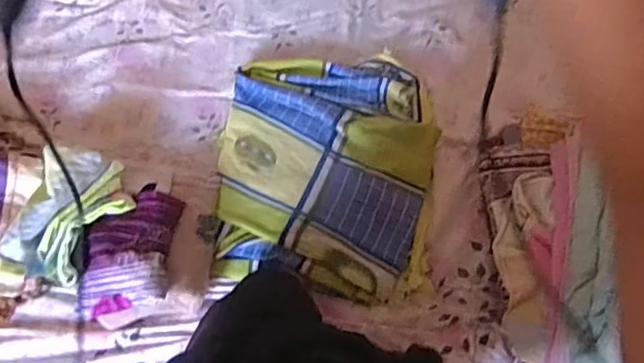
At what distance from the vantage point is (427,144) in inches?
39.10

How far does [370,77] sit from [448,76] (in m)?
0.160

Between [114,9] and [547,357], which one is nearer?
[547,357]

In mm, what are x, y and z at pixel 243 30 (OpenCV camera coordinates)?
(-153, -293, 1075)

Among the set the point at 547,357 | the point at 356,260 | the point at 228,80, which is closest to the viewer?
the point at 547,357

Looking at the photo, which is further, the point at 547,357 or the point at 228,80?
the point at 228,80

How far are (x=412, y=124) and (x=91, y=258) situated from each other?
588 mm

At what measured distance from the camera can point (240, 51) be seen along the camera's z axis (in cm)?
106.8

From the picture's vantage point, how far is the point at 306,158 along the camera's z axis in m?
0.967

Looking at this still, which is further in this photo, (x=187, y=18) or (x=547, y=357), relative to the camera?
(x=187, y=18)

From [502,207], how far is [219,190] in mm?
481

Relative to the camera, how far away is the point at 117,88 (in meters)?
1.035

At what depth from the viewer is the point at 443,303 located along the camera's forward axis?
940mm

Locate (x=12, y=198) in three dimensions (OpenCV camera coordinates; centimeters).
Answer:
(-50.1, 2.7, 89.5)

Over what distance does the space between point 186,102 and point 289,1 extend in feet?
0.947

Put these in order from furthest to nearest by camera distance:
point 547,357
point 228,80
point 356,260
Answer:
point 228,80 → point 356,260 → point 547,357

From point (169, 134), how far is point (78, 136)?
0.162 metres

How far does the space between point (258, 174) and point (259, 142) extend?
0.201 ft

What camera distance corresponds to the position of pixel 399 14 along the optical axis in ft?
3.568

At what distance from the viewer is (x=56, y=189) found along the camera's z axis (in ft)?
2.783

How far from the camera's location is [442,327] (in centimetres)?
92.5

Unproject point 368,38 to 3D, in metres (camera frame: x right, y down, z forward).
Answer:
(0.091, -0.279, 1.081)

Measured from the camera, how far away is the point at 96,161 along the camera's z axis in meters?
0.895
